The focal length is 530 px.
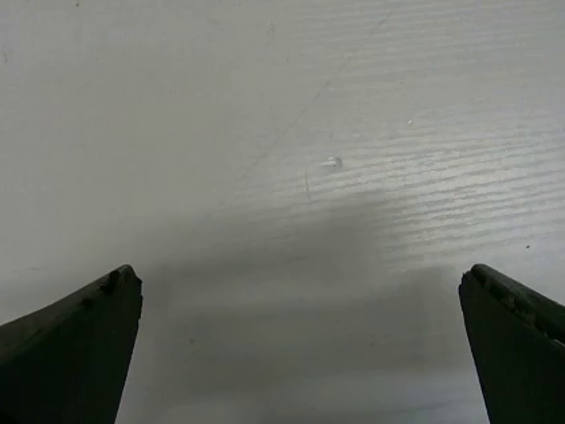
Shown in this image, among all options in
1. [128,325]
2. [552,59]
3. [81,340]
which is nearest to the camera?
[81,340]

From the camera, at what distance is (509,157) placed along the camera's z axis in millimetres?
179

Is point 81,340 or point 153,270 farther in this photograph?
point 153,270

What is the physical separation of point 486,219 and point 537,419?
0.09 m

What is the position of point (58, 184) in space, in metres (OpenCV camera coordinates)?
(-0.084, -0.010, 0.200)

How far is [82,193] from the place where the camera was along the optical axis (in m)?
0.20

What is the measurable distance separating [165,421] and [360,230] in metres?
0.10

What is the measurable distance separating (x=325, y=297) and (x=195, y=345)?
5.0 cm

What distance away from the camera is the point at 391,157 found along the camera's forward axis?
0.605 ft

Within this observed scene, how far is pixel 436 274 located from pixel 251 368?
72 millimetres

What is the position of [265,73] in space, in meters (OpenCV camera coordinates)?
(-0.006, -0.051, 0.192)

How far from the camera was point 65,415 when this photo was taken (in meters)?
0.10

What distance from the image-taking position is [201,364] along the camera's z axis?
0.19m

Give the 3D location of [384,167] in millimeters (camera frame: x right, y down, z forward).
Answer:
(36, -16, 185)

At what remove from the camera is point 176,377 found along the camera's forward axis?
19.1 cm

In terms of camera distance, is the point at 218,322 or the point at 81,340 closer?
the point at 81,340

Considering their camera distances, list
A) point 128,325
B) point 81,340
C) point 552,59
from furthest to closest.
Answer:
1. point 552,59
2. point 128,325
3. point 81,340

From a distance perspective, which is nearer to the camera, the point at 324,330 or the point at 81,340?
the point at 81,340

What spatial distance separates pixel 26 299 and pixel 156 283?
50 mm

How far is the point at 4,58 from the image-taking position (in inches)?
8.09

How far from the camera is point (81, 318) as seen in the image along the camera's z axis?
4.38 inches

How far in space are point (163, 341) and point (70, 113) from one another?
9.2cm

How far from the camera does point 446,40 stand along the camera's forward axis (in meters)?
0.18
